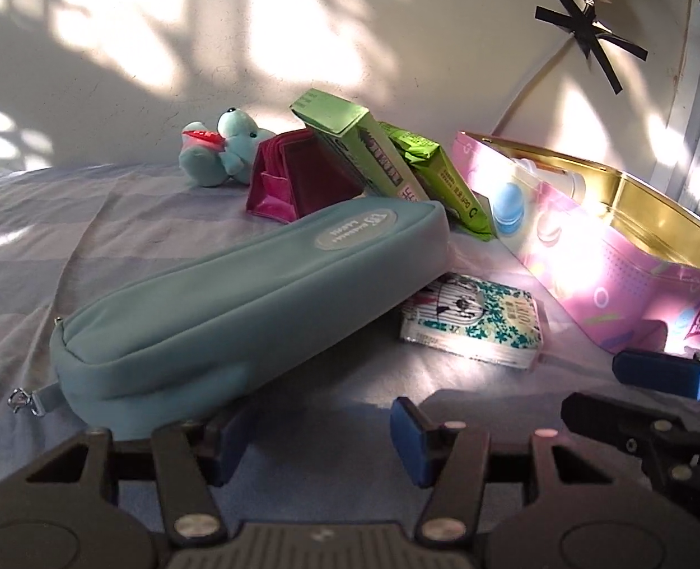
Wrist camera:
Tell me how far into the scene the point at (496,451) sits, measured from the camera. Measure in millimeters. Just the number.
93
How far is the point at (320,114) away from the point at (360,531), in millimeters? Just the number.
263
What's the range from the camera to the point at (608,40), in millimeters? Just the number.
448
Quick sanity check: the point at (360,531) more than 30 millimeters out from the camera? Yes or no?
Yes.
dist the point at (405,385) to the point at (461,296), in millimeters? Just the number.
62
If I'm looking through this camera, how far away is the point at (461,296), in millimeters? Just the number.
224
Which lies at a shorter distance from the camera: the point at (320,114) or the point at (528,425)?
point at (528,425)
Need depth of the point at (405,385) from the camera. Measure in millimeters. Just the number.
193
